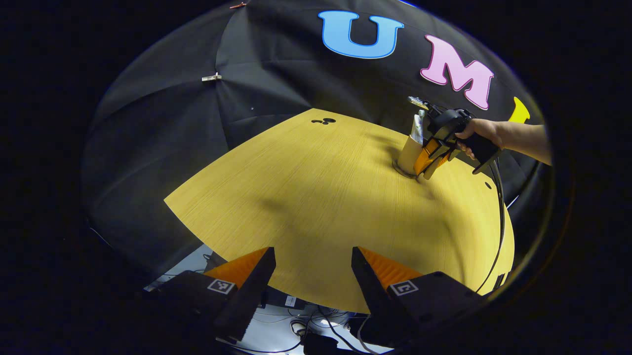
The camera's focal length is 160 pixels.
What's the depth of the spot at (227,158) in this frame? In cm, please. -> About 35.0 centimeters
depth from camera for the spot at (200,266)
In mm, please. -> About 502 millimeters
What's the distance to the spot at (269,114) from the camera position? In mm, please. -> About 657 millimeters
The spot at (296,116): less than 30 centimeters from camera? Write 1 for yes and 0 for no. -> 0
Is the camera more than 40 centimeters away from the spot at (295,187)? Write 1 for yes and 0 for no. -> 0
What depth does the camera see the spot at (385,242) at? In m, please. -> About 0.226 meters
